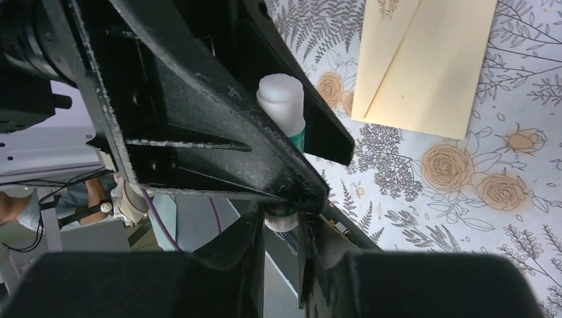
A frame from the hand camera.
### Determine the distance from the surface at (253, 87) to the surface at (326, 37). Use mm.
Straight line: 212 millimeters.

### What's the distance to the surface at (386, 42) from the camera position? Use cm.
Approximately 25.9 centimeters.

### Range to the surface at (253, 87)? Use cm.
Its depth is about 14.0 centimeters.

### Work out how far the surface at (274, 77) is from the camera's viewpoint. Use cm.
About 10.5 centimeters from the camera.

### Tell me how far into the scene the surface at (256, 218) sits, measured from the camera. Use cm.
Looks like 10.8 centimeters.

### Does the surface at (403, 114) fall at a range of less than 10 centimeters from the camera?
no

